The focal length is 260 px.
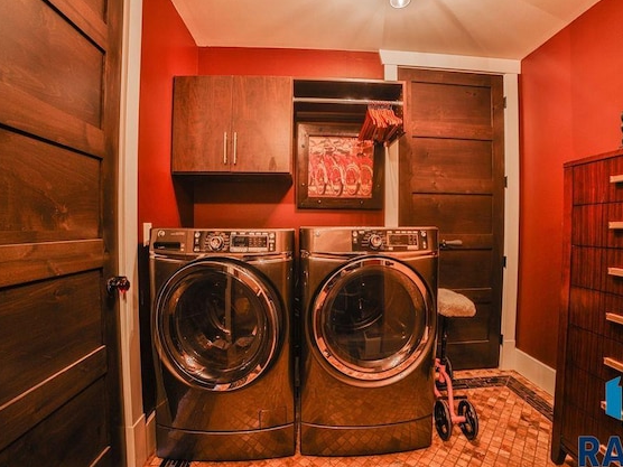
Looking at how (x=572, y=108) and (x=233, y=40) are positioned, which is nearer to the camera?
(x=572, y=108)

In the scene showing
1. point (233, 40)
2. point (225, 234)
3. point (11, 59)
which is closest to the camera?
point (11, 59)

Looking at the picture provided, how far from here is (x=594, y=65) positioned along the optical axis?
5.18 ft

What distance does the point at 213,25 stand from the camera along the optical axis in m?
1.89

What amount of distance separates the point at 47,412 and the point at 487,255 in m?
2.60

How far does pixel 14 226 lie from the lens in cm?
79

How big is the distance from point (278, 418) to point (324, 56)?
2474 millimetres

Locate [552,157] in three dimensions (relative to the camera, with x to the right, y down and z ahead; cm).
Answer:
(174, -55, 184)

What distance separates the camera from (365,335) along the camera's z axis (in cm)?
132

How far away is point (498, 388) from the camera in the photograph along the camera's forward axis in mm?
1865

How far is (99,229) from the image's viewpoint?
3.67 feet

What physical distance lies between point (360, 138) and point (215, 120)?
1008 millimetres

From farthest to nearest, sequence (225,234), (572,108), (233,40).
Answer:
(233,40) → (572,108) → (225,234)

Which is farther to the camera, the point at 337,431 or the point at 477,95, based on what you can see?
the point at 477,95

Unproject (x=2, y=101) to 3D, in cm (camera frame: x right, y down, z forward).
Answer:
(-83, -35, 74)

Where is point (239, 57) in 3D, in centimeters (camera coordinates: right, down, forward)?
(-57, -139, 211)

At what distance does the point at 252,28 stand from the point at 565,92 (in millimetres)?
2222

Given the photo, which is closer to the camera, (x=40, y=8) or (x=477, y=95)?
(x=40, y=8)

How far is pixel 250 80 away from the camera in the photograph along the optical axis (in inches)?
65.4

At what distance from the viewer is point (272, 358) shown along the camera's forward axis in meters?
1.26

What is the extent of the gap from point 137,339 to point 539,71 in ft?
10.4

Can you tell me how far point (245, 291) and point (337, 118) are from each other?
1.54 meters

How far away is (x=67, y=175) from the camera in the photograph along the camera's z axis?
0.96m
